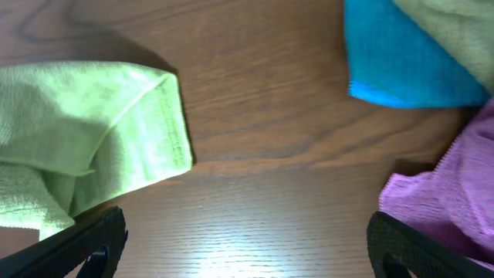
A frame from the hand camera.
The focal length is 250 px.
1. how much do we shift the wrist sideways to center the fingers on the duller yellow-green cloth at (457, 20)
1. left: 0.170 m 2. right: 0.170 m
2. right: 0.170 m
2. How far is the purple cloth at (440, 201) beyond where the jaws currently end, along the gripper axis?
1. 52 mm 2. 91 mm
2. 91 mm
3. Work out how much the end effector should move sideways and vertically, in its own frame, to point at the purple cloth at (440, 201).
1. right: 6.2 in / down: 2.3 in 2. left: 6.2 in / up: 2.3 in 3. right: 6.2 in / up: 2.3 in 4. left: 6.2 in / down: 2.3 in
1. right: 6.2 in / down: 2.3 in
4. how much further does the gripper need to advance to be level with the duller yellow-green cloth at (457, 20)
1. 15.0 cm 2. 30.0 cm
1. 15.0 cm
